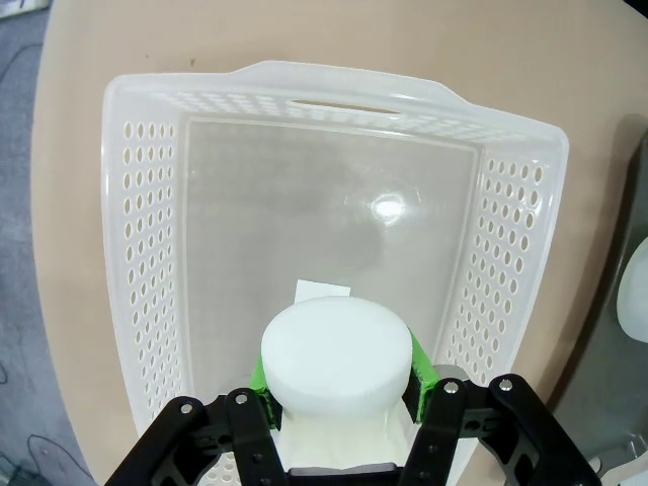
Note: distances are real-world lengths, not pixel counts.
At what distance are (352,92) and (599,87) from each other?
8.38 inches

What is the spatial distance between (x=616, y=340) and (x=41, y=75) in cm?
53.2

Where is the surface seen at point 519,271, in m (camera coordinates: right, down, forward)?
(0.102, 0.012, 0.172)

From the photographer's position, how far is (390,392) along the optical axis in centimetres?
11.2

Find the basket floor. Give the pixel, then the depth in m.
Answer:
(386, 209), 0.221 m

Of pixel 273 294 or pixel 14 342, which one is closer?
pixel 273 294

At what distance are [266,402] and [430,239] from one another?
15.7cm

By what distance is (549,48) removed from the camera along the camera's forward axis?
0.191 meters

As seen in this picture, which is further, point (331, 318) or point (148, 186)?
point (148, 186)

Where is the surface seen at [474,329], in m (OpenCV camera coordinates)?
(0.094, 0.051, 0.211)

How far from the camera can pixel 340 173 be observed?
0.701 ft

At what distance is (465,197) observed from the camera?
221 mm

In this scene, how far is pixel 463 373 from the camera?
11.9 centimetres

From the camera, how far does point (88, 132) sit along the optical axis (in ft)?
0.657

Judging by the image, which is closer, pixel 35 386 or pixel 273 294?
pixel 273 294

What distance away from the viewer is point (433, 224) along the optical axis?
0.738ft

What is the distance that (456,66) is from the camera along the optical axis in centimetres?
19.6

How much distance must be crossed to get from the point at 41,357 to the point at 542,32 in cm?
166.8
